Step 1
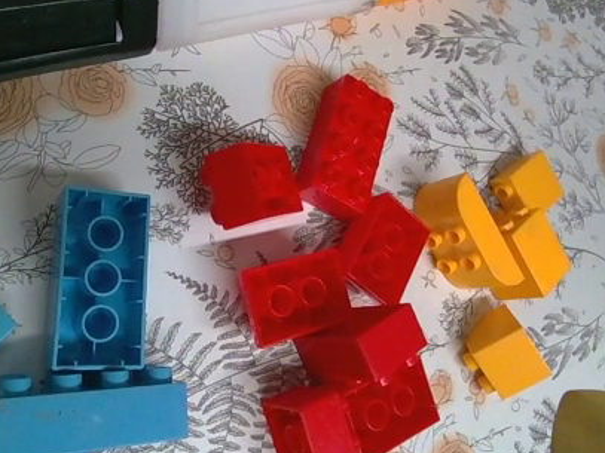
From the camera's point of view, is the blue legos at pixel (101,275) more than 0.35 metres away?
No.
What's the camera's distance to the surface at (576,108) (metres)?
Roughly 0.416 metres.
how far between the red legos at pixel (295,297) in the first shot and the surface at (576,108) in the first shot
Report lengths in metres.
Roughly 0.284 metres.
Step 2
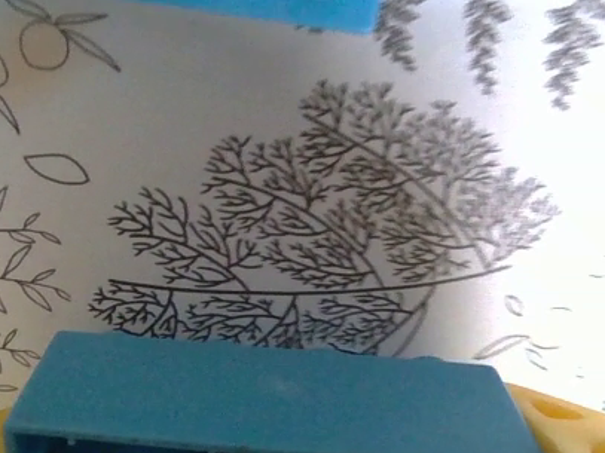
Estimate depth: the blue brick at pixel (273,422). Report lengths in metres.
Roughly 0.073 metres.
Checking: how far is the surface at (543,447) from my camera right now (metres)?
Roughly 0.075 metres.
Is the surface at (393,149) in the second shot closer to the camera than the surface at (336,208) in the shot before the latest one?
Yes.
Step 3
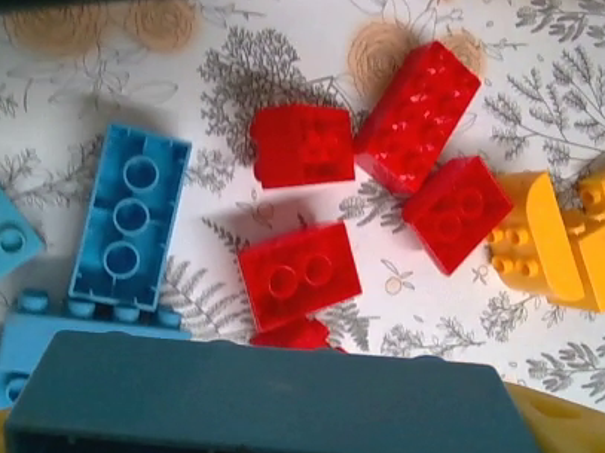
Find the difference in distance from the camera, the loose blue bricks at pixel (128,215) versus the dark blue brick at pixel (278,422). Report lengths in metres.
Roughly 0.139 metres.
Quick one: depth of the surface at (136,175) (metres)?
Roughly 0.212 metres.
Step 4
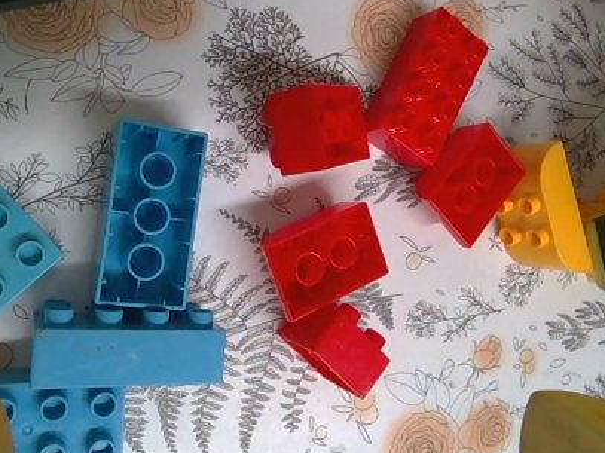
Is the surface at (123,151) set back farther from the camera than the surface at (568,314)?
No.
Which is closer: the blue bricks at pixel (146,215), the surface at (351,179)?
The blue bricks at pixel (146,215).
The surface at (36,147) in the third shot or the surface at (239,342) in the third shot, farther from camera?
The surface at (239,342) in the third shot.
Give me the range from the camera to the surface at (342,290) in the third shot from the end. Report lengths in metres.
Roughly 0.098 metres.
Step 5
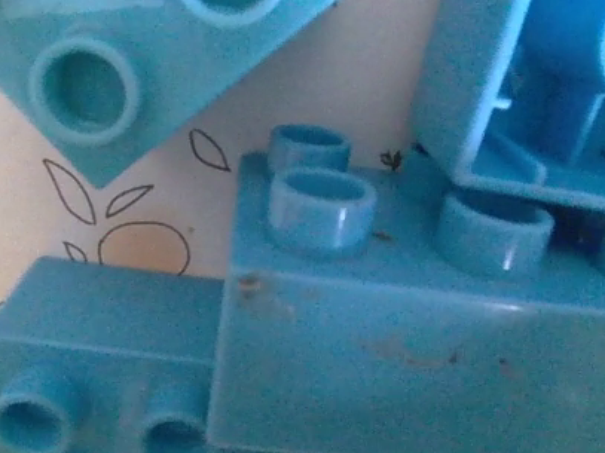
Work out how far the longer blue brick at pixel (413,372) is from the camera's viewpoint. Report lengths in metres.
Roughly 0.051 metres.
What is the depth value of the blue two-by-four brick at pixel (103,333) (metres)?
Roughly 0.068 metres.
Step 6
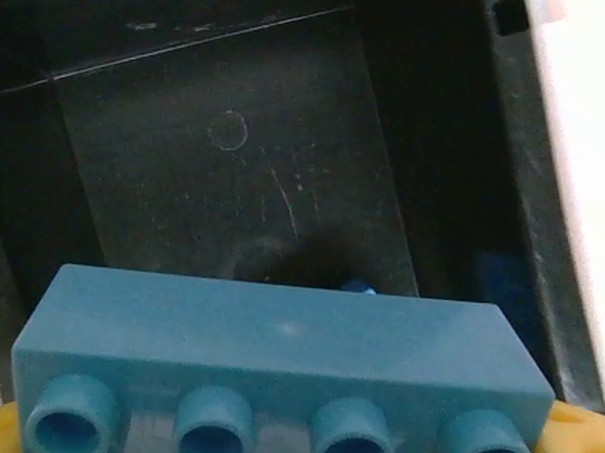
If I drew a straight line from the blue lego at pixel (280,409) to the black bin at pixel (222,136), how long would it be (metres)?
Roughly 0.125 metres.
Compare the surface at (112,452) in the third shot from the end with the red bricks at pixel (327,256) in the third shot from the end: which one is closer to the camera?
The surface at (112,452) in the third shot from the end.
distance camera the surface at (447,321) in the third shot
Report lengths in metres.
Roughly 0.292 metres.
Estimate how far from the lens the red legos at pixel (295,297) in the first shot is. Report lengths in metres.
Roughly 0.243 metres.
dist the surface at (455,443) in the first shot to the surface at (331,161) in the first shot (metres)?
Roughly 0.160 metres.
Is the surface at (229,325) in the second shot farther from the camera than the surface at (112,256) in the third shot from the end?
No.
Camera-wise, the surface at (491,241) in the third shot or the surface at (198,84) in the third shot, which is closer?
The surface at (198,84) in the third shot.
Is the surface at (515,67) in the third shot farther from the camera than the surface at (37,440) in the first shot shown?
Yes.
